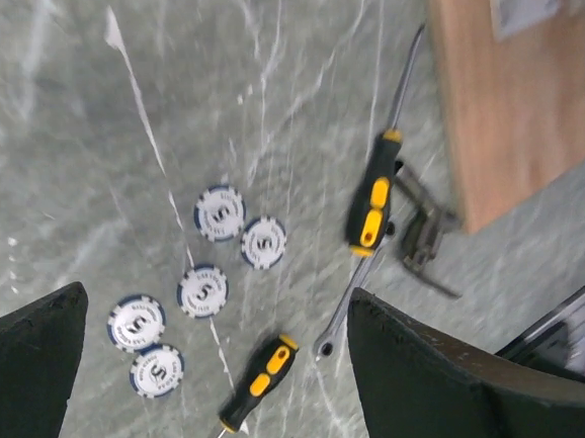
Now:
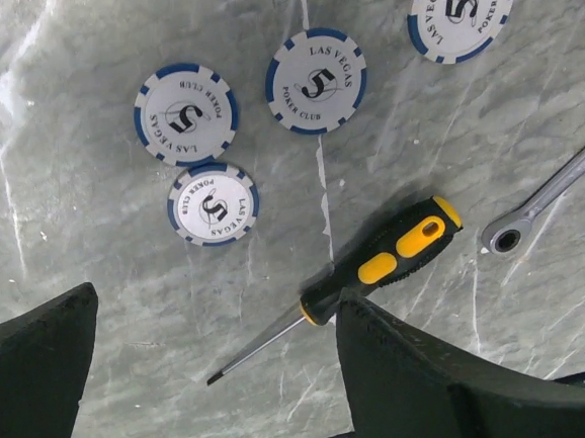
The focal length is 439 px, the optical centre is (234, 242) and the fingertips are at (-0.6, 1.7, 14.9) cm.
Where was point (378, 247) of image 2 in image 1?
[257, 371]
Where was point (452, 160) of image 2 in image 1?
[283, 312]
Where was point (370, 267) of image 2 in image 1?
[256, 385]
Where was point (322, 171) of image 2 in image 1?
[215, 336]
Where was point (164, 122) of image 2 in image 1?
[125, 329]
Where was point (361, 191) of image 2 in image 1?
[240, 341]
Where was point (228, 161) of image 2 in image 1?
[162, 343]
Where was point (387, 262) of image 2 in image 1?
[264, 379]
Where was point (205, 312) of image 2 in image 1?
out of view
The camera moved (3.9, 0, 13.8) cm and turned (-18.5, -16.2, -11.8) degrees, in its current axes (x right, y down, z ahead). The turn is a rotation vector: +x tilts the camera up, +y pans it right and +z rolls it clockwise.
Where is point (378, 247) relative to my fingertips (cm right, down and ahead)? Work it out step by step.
Same point in image 1: (257, 371)
Lens distortion: small
Without the rotation = (257, 371) rotated by (18.5, 16.2, 11.8) degrees = (370, 243)
Shift in x = 370 - 378 = -8 px, too small to triangulate
Depth by eye ~ 19.8 cm
Right of the camera = (x - centre x) * depth / focal length = (378 - 234) * 19.8 / 439 = 6.5 cm
Down from the camera = (y - centre y) * depth / focal length = (247 - 242) * 19.8 / 439 = 0.2 cm
Offset = (right, down, depth) - fingertips = (6.5, 0.2, 19.8) - (-0.6, 1.7, 14.9) = (7.1, -1.5, 4.9) cm
Between the fingers? no
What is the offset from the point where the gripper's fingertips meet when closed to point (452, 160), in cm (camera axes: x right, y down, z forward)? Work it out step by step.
Same point in image 1: (283, 312)
Lens distortion: small
Without the rotation = (283, 312) rotated by (18.5, 16.2, 11.8) degrees = (414, 192)
Shift in x = 414 - 452 = -38 px
Pixels from centre = 414 - 234 = 180 px
Depth = (focal length * move right - pixels from centre * move ahead) / shift = (439 * 3.9 - 180 * 13.8) / (-38) = (1712.1 - 2484) / (-38) = -771.9 / (-38) = 20.3 cm
Right of the camera = (x - centre x) * depth / focal length = (452 - 234) * 20.3 / 439 = 10.1 cm
Down from the camera = (y - centre y) * depth / focal length = (160 - 242) * 20.3 / 439 = -3.8 cm
Offset = (right, down, depth) - fingertips = (10.1, -3.8, 20.3) - (-0.6, 1.7, 14.9) = (10.7, -5.5, 5.4) cm
Between the fingers? no
